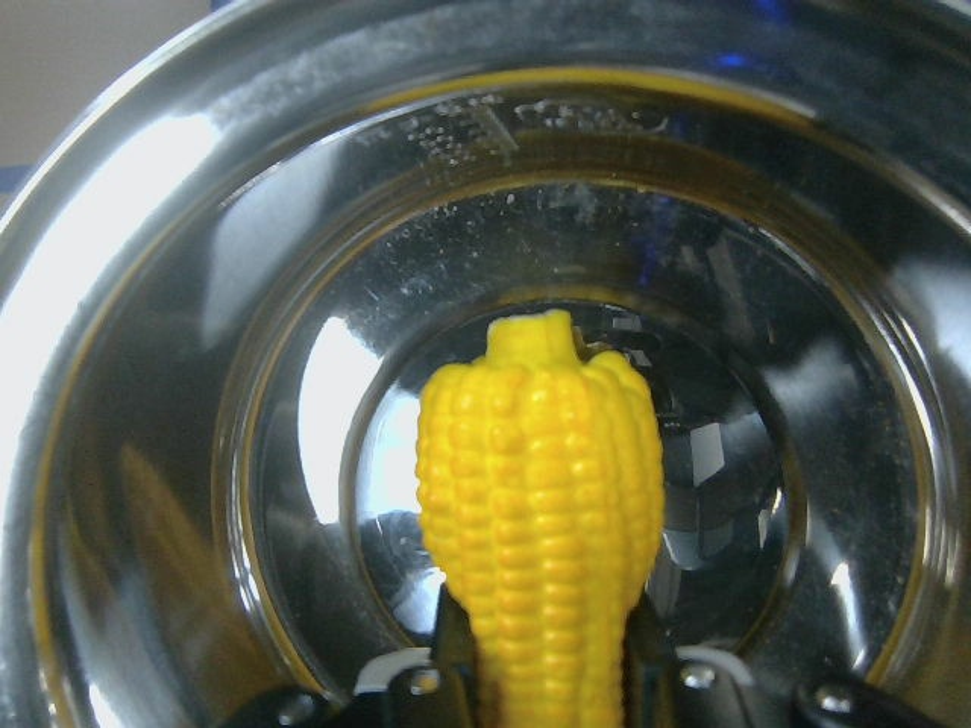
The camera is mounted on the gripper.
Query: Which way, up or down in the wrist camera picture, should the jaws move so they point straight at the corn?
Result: up
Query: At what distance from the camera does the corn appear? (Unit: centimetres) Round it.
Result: roughly 13 cm
